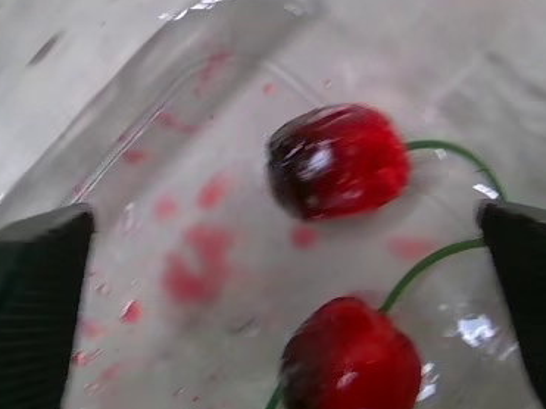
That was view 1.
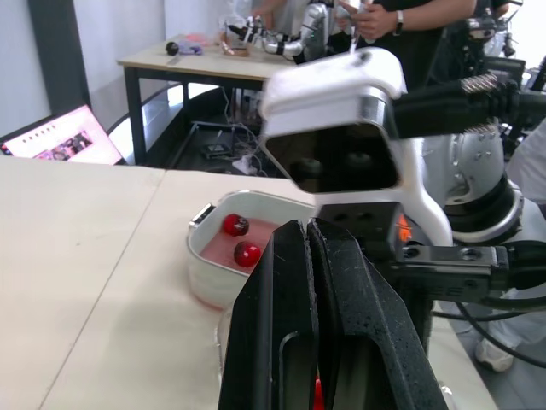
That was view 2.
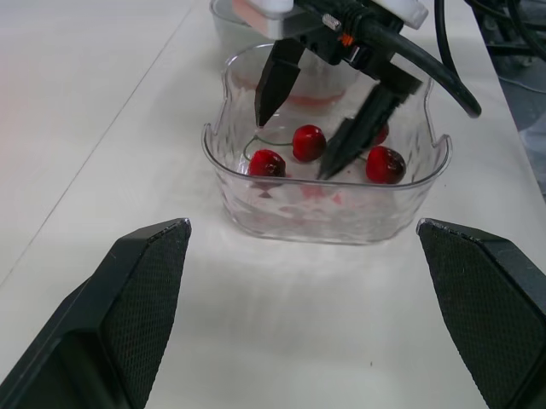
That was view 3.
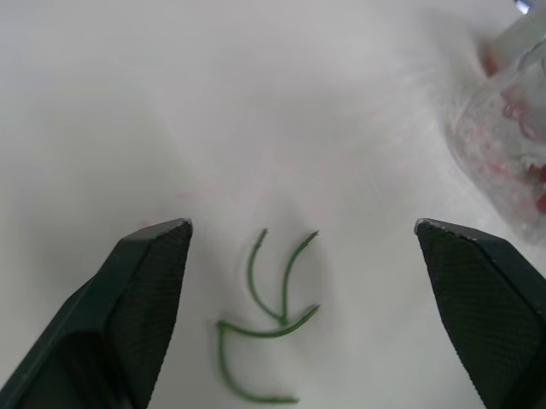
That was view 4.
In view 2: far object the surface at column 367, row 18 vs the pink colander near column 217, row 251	The surface at column 367, row 18
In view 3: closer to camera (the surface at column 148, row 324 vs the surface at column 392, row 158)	The surface at column 148, row 324
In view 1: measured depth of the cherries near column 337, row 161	12.5 cm
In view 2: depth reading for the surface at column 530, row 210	25.7 cm
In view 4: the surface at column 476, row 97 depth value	32.8 cm
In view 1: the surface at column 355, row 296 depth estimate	14.0 cm
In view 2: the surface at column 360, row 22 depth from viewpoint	93.5 cm
